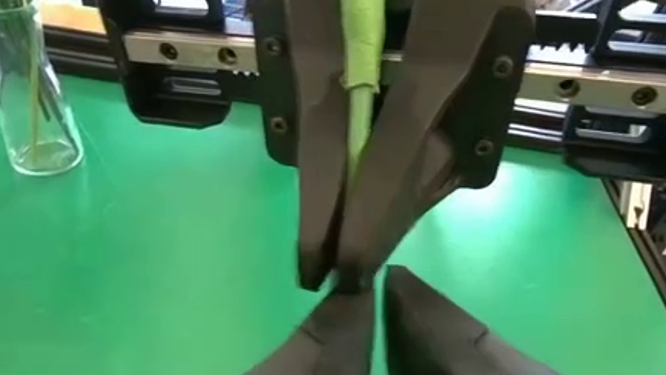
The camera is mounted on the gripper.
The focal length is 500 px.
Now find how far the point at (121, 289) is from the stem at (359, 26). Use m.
~0.312 meters
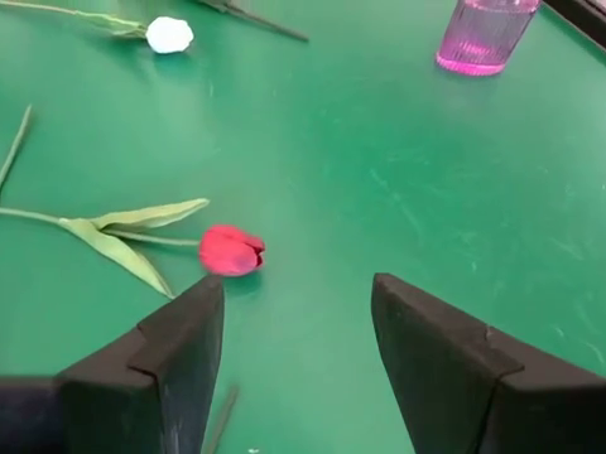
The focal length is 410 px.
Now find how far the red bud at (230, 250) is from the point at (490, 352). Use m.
~0.220 meters
